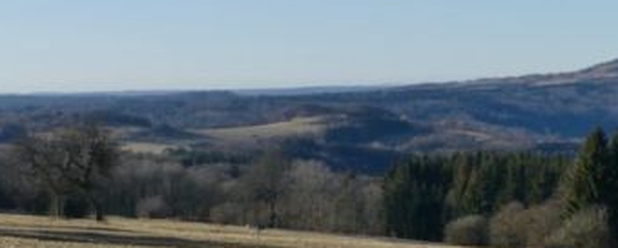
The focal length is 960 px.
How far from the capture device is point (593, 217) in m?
72.5

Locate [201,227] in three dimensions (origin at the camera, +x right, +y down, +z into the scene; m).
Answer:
(-8.84, 8.47, 79.53)

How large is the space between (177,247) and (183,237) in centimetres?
845

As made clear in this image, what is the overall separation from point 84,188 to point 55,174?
3.58 metres

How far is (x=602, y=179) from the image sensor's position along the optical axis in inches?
3061

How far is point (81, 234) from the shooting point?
53.6 m

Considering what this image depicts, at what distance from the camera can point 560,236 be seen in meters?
74.0

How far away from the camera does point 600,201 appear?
77.9 m

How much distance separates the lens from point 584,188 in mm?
78064

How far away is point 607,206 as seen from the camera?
77426 mm

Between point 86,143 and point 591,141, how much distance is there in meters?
40.2

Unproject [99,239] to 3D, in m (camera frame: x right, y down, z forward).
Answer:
(-10.86, 5.99, 50.27)

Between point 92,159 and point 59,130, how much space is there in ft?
18.6

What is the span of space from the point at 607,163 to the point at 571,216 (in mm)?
5400

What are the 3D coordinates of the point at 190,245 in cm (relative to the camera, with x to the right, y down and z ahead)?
(-622, 636, 5078)

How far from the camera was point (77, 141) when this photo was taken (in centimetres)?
7340

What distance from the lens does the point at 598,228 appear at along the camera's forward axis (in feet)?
235

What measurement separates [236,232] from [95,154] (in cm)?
1240
